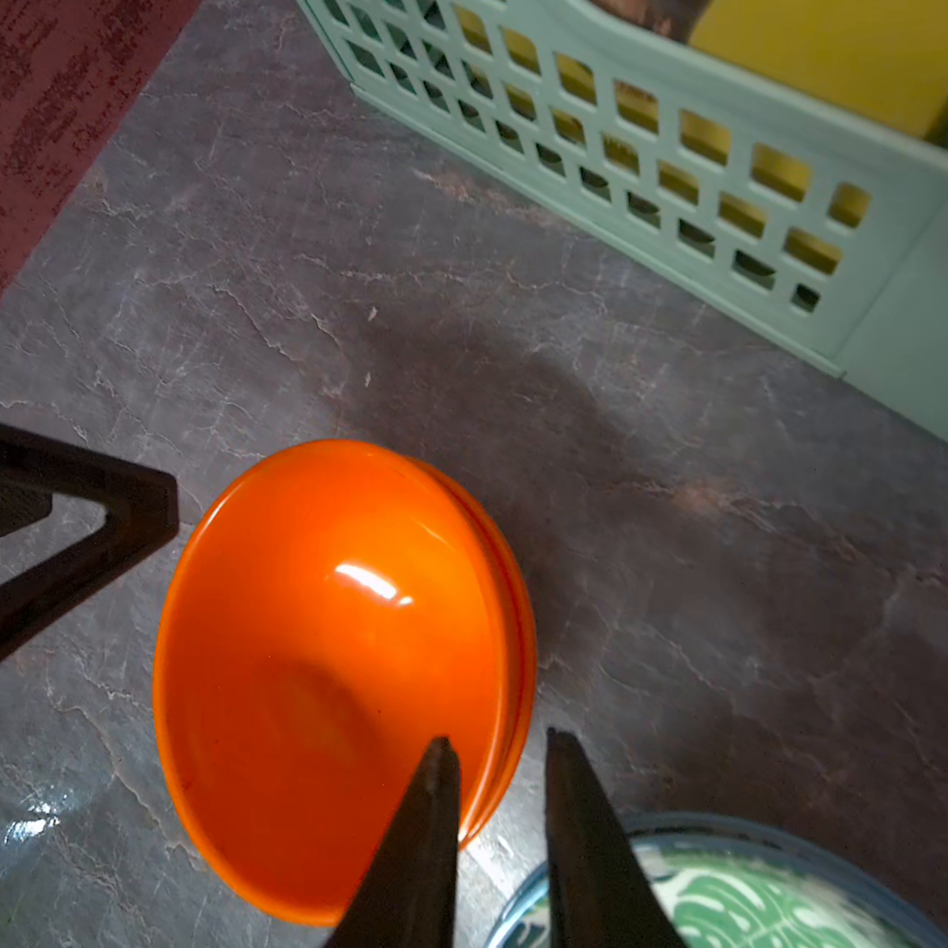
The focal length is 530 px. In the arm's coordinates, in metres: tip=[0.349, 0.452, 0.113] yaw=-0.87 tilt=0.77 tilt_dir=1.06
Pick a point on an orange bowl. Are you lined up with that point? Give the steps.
Orange bowl: at (347, 637)
Going straight down, the gripper lands at: (585, 694)
Offset right in the image ≈ -0.073 m
Offset up in the image ≈ 0.017 m
Image right, in the arm's axes = (cos(yaw), sin(yaw)) = (cos(-0.87), sin(-0.87)) = (0.645, -0.764)
Image up, in the arm's axes = (-sin(yaw), cos(yaw)) = (0.764, 0.645)
Move = offset right · image right + offset up · image up = -0.073 · (0.645, -0.764) + 0.017 · (0.764, 0.645) = (-0.034, 0.067) m
Goal = tip + move = (0.349, 0.452) + (-0.034, 0.067) = (0.315, 0.519) m
Length of the move = √((-0.034)² + 0.067²) = 0.075 m
Lined up (within 0.02 m)? 0.075 ≥ 0.02, so no
